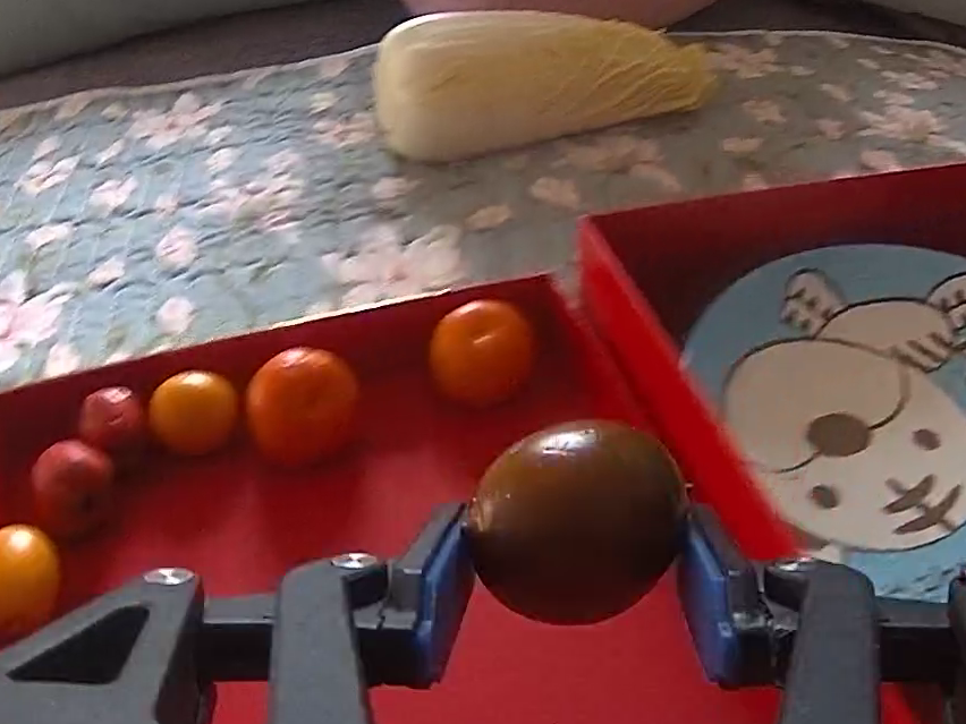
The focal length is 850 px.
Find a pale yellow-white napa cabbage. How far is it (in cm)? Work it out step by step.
Location: (543, 81)
Endpoints: (527, 12), (555, 139)
Size in the image = √((555 − 527)² + (139 − 12)²) = 130 px
Actual size ≈ 7.5 cm
Depth = focal length × actual size ÷ size in the image = 850 × 7.5 ÷ 130 = 49.0 cm
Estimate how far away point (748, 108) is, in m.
0.526
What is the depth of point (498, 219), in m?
0.422
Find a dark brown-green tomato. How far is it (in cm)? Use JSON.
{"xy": [577, 522], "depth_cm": 13.5}
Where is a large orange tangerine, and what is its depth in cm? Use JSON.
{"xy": [302, 406], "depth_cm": 28.2}
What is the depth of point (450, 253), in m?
0.400
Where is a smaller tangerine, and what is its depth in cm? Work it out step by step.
Location: (481, 352)
Endpoints: (429, 353), (539, 353)
Size in the image = 539 − 429 = 110 px
Actual size ≈ 4.1 cm
Depth = focal length × actual size ÷ size in the image = 850 × 4.1 ÷ 110 = 31.7 cm
